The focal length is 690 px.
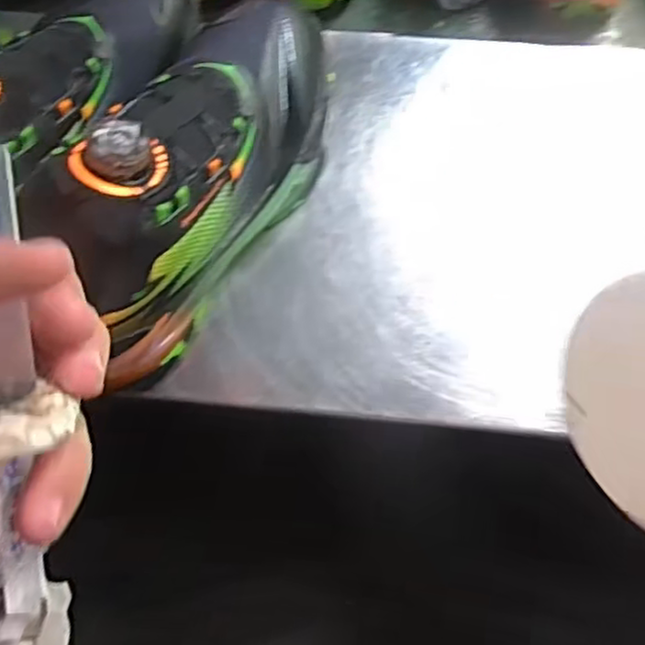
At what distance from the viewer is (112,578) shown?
0.39 meters

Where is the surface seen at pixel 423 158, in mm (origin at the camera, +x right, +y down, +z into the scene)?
(62, -102, 413)

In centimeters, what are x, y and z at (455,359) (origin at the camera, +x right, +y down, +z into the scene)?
(7.3, 1.6, 39.5)

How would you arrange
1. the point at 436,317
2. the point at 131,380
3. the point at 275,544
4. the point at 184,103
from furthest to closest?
the point at 275,544 → the point at 436,317 → the point at 131,380 → the point at 184,103

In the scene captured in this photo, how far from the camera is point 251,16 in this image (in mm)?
373

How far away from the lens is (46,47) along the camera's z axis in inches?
13.46

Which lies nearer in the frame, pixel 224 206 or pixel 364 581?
pixel 224 206

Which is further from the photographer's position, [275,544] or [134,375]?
[275,544]

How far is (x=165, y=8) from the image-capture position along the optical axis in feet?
1.22

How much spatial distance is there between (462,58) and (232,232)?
0.20 meters

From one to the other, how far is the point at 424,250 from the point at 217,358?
0.428ft

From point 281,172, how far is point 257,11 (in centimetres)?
10.0

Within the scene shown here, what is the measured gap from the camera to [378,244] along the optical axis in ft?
1.32

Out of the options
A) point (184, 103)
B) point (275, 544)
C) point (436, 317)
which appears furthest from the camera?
point (275, 544)

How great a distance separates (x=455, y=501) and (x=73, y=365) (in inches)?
14.96

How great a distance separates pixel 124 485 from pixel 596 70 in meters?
0.37

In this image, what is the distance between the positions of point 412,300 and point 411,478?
162 millimetres

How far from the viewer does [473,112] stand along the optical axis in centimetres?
41.8

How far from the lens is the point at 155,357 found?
0.37 m

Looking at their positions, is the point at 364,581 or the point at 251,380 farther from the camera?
the point at 364,581

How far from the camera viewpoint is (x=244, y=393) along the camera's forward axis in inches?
15.09

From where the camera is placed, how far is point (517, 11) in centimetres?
45.4

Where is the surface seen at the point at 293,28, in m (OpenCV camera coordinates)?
(-0.017, -0.166, 0.366)
